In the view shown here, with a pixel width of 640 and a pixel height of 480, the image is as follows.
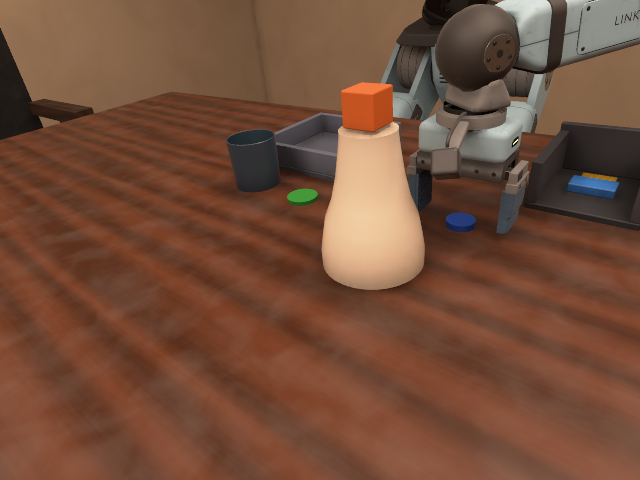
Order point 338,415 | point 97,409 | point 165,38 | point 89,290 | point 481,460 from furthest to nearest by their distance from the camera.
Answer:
point 165,38
point 89,290
point 97,409
point 338,415
point 481,460

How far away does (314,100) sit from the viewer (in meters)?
3.482

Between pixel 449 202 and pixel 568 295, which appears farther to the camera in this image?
pixel 449 202

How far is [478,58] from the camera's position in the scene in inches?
15.31

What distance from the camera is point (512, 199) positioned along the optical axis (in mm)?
447

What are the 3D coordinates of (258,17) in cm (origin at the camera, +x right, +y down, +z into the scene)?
(-49.1, -177.7, 344.8)

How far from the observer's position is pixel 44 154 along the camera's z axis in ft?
3.047

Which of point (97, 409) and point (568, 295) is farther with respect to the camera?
point (568, 295)

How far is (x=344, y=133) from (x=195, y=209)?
1.032 feet

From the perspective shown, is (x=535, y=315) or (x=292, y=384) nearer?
(x=292, y=384)

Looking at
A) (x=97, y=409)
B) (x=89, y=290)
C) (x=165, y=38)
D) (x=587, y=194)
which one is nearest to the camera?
(x=97, y=409)

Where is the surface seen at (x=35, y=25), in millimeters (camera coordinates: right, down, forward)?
(-1542, -1163, 2342)

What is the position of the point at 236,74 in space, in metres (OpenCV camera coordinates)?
(-0.669, -1.327, 3.463)

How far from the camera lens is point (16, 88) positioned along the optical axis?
1.559m

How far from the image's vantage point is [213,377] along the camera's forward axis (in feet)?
1.159

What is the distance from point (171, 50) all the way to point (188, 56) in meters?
0.139

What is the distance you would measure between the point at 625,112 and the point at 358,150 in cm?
248.5

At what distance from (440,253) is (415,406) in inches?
7.99

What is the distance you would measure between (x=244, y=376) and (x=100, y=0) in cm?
295.6

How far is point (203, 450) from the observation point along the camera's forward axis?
298 mm

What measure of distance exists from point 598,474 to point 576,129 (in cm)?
46.2

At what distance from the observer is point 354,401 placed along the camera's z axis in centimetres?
32.1

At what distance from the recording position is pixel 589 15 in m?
0.400
